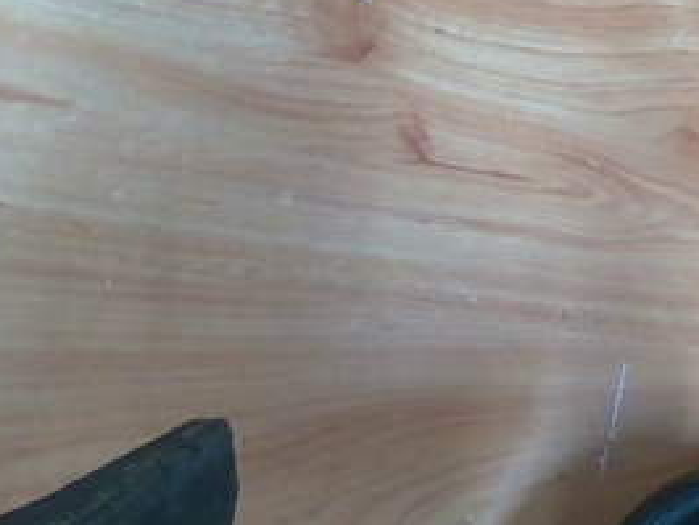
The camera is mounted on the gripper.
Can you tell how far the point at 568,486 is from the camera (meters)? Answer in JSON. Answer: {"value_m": 0.194}
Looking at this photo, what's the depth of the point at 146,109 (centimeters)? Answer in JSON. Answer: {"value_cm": 17.5}
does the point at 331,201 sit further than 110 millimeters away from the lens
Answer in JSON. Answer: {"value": true}
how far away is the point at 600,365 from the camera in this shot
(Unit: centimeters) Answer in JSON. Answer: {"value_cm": 19.7}
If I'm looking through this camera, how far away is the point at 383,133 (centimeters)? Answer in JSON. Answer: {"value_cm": 18.6}
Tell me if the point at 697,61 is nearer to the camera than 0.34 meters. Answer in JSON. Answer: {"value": true}
